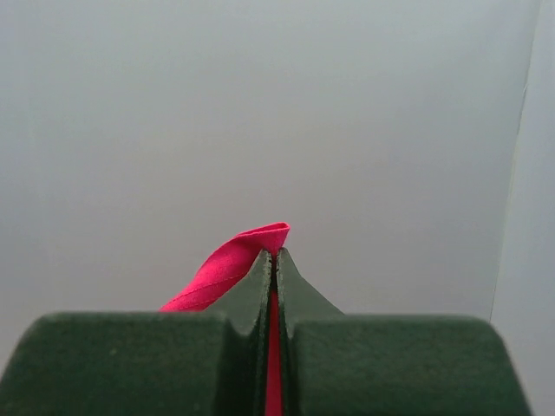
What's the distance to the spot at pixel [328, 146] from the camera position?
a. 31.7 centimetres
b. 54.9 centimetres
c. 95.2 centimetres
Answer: b
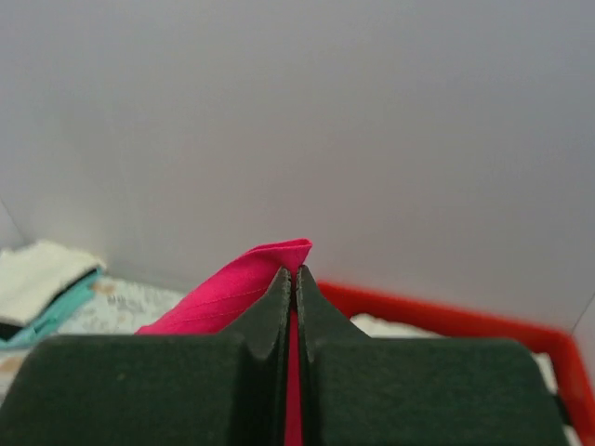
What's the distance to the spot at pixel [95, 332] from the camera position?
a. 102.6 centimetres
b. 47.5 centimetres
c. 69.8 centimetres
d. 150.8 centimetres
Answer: c
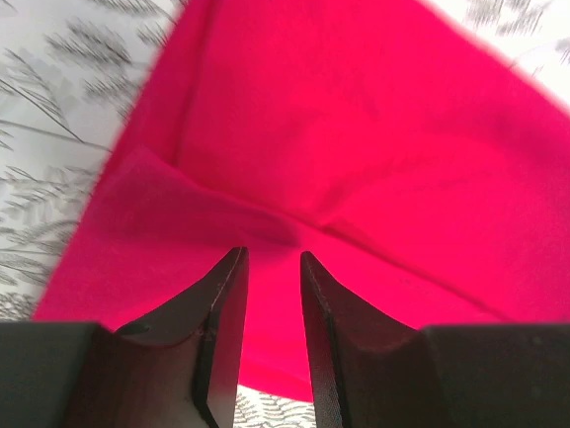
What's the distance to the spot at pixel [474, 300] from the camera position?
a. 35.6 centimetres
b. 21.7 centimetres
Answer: b
